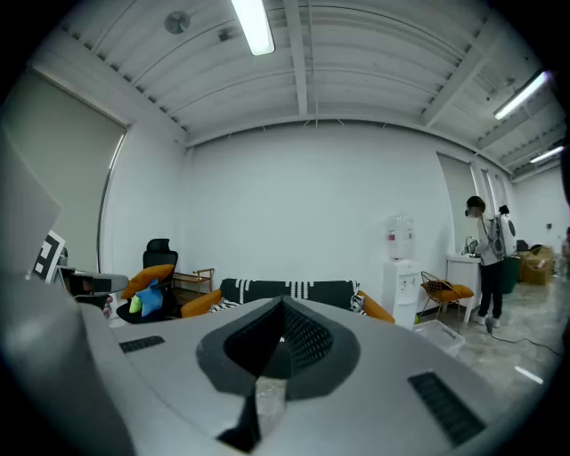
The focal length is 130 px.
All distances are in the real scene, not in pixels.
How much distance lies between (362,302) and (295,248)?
0.854 m

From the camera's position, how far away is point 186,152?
172.4 centimetres

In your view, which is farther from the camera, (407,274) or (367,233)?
(367,233)

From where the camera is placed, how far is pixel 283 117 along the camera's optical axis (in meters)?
1.397

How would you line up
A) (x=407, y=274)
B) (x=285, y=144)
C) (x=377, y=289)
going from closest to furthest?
1. (x=407, y=274)
2. (x=377, y=289)
3. (x=285, y=144)

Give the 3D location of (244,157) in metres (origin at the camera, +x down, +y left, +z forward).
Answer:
(-1.002, 0.551, 1.634)

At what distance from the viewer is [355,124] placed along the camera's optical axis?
1.447 metres

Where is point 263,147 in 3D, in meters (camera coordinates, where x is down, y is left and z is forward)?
(-1.121, 0.295, 1.606)

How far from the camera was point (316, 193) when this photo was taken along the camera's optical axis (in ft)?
4.798

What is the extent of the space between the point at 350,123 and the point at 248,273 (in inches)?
94.42

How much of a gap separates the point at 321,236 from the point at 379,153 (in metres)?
1.338

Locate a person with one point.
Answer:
(487, 258)

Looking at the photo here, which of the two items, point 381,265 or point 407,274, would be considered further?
point 381,265

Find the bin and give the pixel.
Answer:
(441,335)

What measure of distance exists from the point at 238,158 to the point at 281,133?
0.692 m

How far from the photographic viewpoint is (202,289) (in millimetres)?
1506

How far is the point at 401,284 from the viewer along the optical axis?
991 mm

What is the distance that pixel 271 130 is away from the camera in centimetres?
161.3

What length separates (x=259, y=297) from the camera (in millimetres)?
1355
